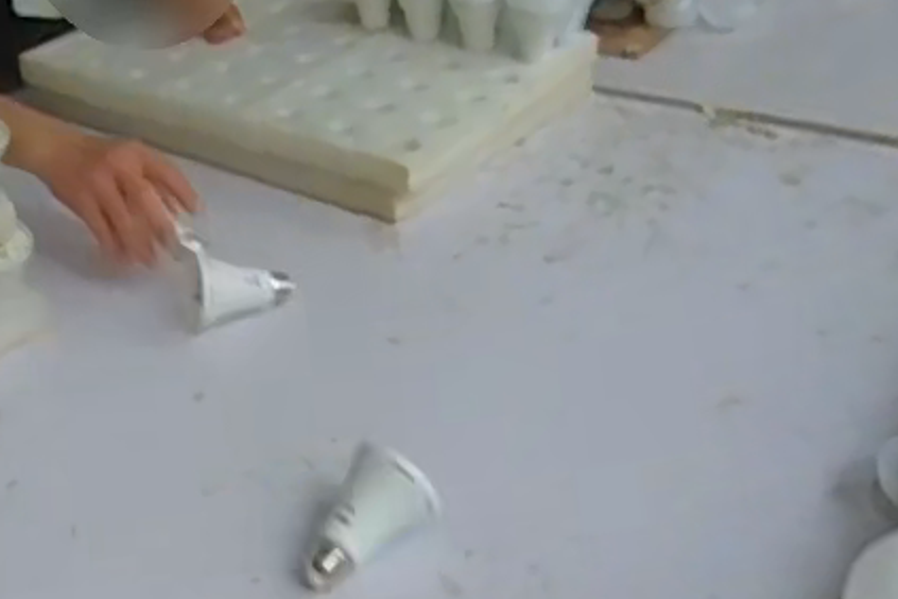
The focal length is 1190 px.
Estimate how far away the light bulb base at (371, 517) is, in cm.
74.9
